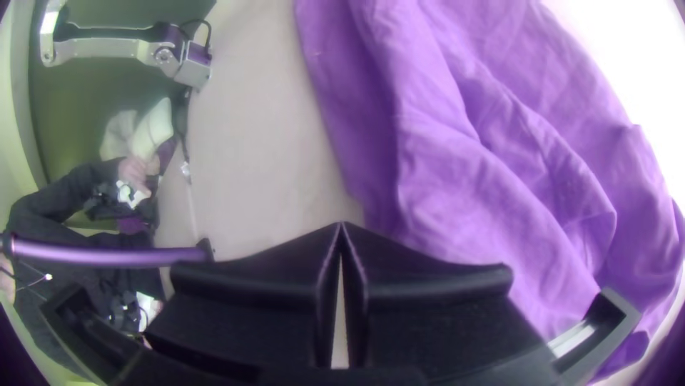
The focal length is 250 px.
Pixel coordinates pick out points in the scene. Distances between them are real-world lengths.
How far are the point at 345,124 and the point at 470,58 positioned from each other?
0.10 m

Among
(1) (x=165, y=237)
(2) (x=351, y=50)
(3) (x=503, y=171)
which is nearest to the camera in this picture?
(3) (x=503, y=171)

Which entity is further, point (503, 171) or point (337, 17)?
point (337, 17)

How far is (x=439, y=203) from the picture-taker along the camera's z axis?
9.7cm

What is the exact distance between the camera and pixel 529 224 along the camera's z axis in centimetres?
7.9

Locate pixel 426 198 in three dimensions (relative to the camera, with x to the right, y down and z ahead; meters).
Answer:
(0.035, 0.015, 0.100)

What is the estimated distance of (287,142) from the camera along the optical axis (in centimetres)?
23.1

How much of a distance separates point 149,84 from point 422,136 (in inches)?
89.19

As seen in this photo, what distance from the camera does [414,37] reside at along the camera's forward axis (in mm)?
119

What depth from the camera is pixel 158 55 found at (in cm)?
30.0

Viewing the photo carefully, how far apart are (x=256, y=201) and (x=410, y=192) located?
192 mm

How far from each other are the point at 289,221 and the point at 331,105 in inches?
4.38

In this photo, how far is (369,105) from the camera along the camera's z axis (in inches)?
6.09

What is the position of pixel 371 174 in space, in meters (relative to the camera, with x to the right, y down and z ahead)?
(0.017, 0.007, 0.146)

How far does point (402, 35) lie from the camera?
0.12 meters

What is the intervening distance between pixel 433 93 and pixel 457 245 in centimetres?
7.0

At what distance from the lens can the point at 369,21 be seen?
0.444 ft

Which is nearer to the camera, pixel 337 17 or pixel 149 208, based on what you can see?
pixel 337 17

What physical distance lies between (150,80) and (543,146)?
228.1 cm

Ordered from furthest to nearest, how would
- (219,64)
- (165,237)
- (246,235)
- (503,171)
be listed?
(165,237) > (219,64) > (246,235) > (503,171)

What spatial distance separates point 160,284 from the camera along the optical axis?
0.51 m

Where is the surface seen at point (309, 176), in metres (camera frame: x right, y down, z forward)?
(-0.029, 0.011, 0.210)

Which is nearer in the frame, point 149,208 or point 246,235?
point 246,235
